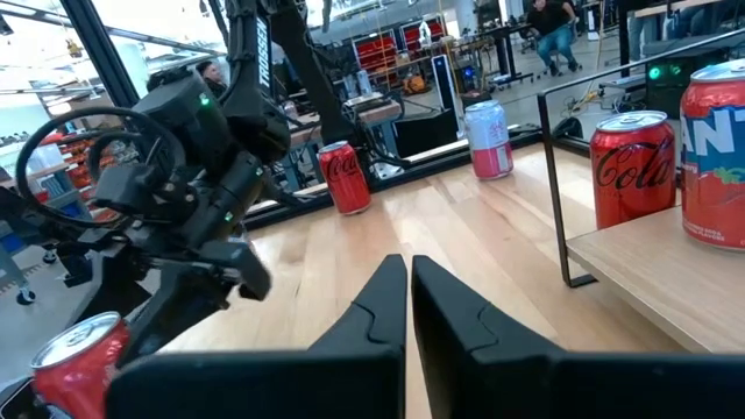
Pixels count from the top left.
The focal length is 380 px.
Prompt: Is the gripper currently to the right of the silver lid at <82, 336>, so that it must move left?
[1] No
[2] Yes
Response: 2

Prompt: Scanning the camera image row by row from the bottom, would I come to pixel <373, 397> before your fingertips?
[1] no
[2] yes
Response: 2

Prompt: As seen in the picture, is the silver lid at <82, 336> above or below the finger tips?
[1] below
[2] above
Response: 1

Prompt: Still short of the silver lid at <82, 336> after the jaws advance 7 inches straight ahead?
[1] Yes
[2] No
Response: 2

